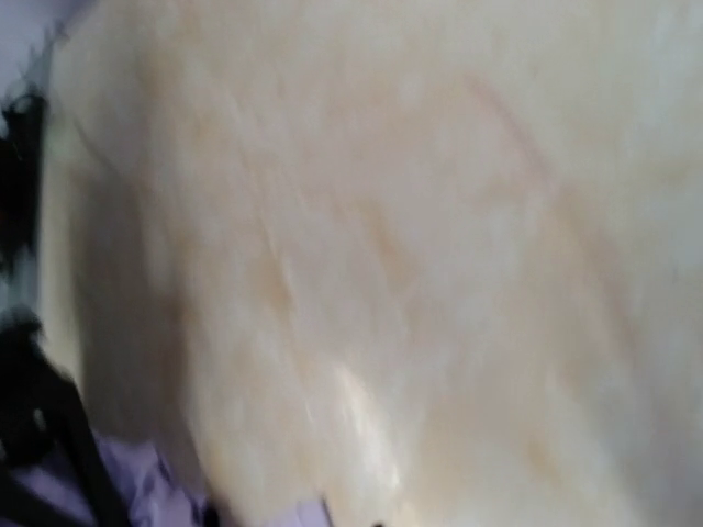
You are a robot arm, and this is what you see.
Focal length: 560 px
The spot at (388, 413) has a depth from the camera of 18.3 centimeters.
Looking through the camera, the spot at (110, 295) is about 30.1 centimeters away.
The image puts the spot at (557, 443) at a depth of 14.9 centimeters.
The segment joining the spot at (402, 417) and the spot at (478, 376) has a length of 2.9 centimeters.
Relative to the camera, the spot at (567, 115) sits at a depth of 18.0 centimeters.
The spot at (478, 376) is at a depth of 16.9 centimeters.
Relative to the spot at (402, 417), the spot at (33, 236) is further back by 21.3 centimeters.
